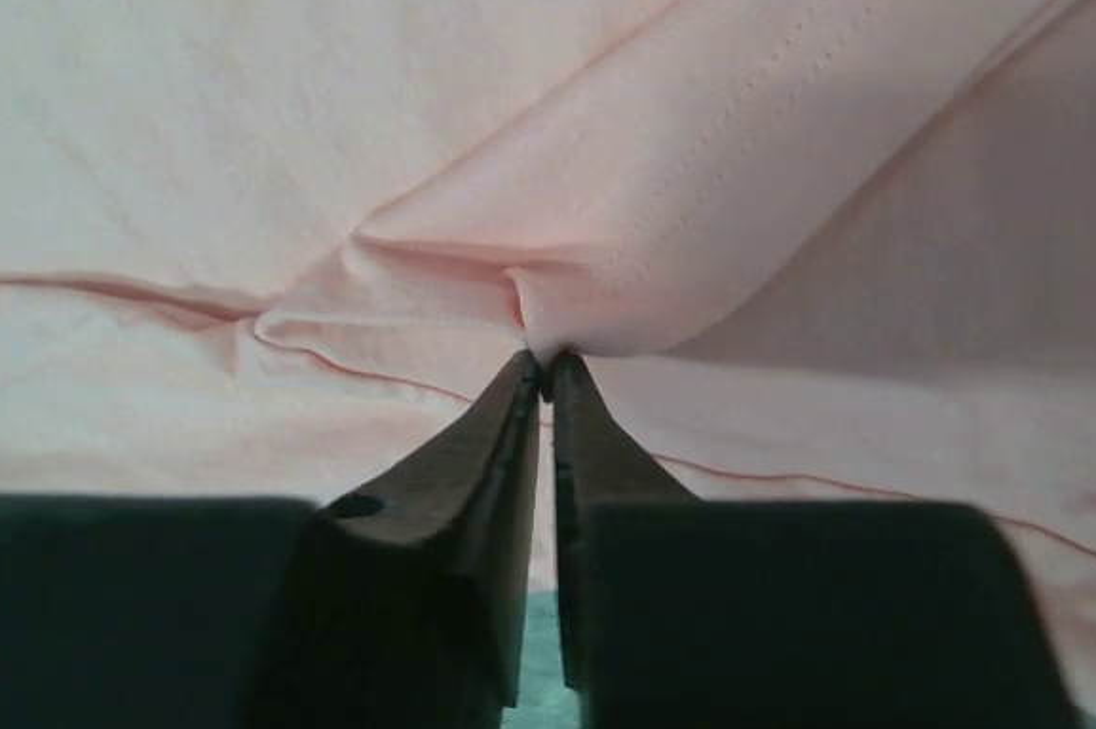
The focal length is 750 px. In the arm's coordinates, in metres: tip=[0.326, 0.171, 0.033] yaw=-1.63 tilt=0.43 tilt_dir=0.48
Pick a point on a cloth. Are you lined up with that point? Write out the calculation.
Cloth: at (775, 118)
Where the gripper would land: (555, 350)
Gap right in the picture ~ 0.038 m
Gap up in the picture ~ 0.048 m
Picture right, in the arm's axes = (cos(yaw), sin(yaw)) = (cos(-1.63), sin(-1.63)) = (-0.059, -0.998)
Picture up, in the arm's axes = (-sin(yaw), cos(yaw)) = (0.998, -0.059)
Move = gap right * picture right + gap up * picture up = 0.038 * (-0.059, -0.998) + 0.048 * (0.998, -0.059) = (0.046, -0.041) m
New position = tip + move = (0.326, 0.171) + (0.046, -0.041) = (0.372, 0.130) m
Length of the move = sqrt(0.046**2 + (-0.041)**2) = 0.062 m
Lined up (within 0.02 m)? 0.062 >= 0.02, so no
